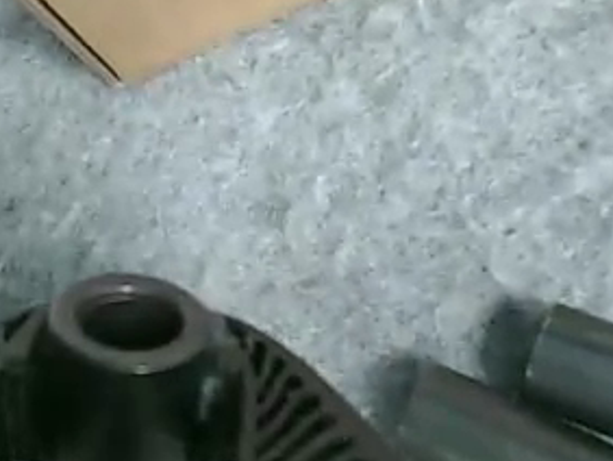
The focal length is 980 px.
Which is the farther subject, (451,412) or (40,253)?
(40,253)

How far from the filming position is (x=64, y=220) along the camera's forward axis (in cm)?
21.4

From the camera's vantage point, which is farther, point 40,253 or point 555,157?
point 40,253

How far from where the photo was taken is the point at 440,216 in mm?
193

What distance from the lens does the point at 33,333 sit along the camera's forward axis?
0.393ft

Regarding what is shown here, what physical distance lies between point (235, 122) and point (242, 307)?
0.041 meters

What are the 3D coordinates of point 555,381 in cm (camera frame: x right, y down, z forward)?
(4.0, 2.4, 16.8)

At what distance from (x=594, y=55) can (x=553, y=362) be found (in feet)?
0.207

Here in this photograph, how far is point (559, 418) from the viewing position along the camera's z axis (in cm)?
17.0

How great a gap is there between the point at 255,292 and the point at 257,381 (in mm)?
82

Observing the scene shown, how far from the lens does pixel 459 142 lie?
0.197 meters

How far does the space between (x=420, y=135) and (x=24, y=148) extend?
9.1cm

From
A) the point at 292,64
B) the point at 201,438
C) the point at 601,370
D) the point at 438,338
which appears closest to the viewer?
the point at 201,438

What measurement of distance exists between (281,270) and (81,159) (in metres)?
0.055

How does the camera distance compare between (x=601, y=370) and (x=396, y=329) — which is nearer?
(x=601, y=370)

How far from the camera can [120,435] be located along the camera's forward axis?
4.50 inches

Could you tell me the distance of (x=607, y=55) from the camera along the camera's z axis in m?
0.195

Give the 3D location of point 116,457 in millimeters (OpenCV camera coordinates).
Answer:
(-22, 27, 116)

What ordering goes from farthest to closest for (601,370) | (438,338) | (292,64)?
(292,64)
(438,338)
(601,370)

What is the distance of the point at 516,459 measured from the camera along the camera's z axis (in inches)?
6.48

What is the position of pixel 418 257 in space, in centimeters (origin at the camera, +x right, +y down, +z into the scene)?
(2.1, 0.5, 19.2)

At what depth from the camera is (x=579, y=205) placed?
0.616ft
